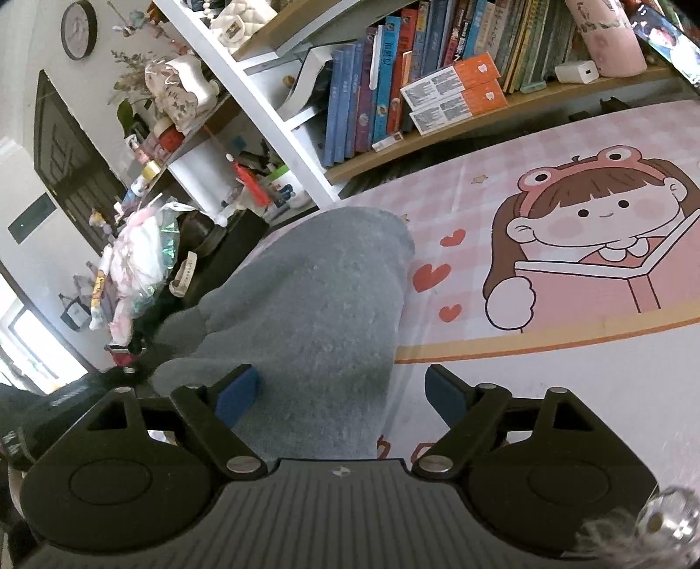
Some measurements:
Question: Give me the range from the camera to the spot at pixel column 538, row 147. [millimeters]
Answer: The spot at pixel column 538, row 147 sits about 300 millimeters away.

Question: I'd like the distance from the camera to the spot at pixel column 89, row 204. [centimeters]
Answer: The depth is 159.5 centimeters.

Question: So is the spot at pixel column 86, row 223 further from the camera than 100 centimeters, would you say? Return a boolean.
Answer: true

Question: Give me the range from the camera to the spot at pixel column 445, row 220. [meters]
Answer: Maybe 0.303 meters.

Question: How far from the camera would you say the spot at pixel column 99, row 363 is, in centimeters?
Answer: Estimated at 192.5 centimeters.

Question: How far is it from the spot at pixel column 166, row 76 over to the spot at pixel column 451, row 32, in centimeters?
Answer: My estimate is 51.3 centimeters.

